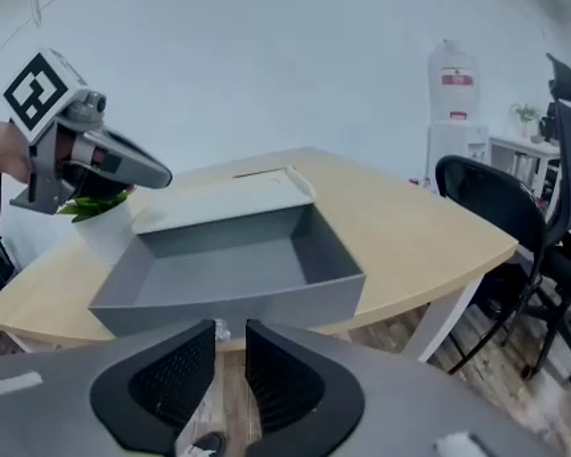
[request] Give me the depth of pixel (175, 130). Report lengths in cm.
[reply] 85.8 cm
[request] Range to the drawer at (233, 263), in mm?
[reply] 250 mm
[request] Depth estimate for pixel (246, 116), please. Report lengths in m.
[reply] 0.923 m
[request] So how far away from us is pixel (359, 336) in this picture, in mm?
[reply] 918 mm
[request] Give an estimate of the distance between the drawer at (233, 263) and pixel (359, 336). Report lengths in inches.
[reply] 36.5 in
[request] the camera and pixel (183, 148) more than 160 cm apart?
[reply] No
